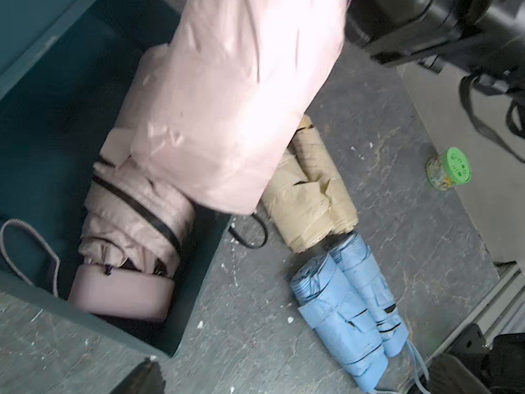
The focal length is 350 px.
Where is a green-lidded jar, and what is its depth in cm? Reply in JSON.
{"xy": [449, 171], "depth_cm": 65.9}
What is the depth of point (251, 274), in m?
0.435
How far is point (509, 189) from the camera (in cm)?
72.8
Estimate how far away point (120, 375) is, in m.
0.332
